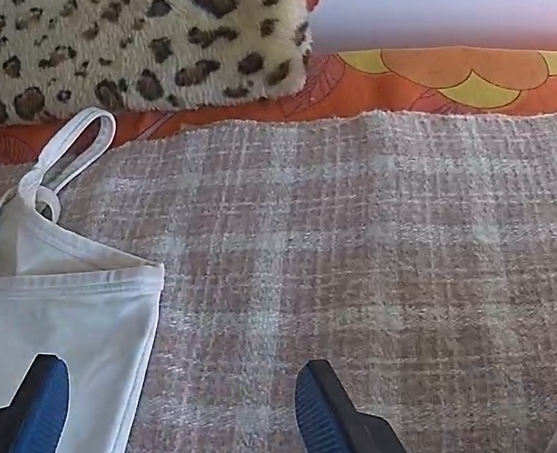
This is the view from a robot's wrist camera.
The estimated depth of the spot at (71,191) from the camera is 264 mm.
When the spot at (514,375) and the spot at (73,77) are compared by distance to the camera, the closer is the spot at (514,375).
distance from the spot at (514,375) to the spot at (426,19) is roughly 301 mm
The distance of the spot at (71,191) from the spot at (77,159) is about 22 mm.
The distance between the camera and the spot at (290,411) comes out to 178 mm.
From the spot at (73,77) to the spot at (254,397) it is 221 mm.
